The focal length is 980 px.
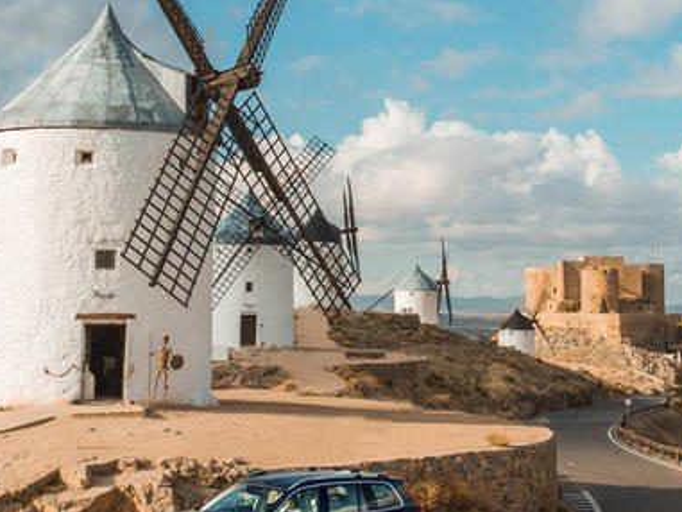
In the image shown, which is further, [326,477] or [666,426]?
[666,426]

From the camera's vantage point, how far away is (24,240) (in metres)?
24.9

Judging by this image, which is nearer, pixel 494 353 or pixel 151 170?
pixel 151 170

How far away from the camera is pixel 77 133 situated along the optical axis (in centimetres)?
2523

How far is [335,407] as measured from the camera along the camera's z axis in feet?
94.8

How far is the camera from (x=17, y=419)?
22.3 metres

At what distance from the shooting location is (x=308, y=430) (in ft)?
76.1

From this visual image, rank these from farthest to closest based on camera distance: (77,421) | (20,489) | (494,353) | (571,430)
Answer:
(494,353)
(571,430)
(77,421)
(20,489)

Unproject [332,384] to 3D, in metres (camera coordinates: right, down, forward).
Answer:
(-0.29, 4.56, 35.12)

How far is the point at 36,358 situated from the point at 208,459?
806 centimetres

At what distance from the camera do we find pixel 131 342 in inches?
993

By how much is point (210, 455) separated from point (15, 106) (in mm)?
12019

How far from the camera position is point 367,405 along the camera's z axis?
2984cm

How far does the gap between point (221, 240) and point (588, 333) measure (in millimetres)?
39030

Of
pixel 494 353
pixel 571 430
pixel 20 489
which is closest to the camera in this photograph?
pixel 20 489

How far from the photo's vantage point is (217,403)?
2738 cm

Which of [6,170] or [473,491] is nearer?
[473,491]

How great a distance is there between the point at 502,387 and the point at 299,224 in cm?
1889

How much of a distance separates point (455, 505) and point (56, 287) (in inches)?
453

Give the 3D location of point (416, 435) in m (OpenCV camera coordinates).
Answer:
(1.79, 4.26, 23.22)

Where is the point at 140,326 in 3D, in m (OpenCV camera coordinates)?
(-5.02, 1.78, 25.28)

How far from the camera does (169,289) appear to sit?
25639mm

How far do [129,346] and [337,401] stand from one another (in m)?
7.58
